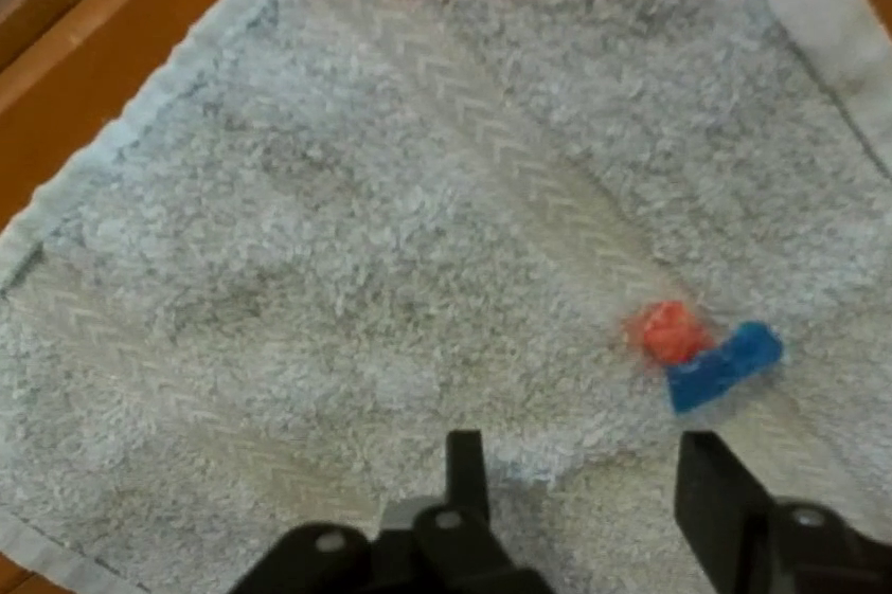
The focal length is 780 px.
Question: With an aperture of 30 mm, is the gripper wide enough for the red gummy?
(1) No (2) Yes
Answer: (2)

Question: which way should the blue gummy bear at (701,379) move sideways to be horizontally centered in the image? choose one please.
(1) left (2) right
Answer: (1)

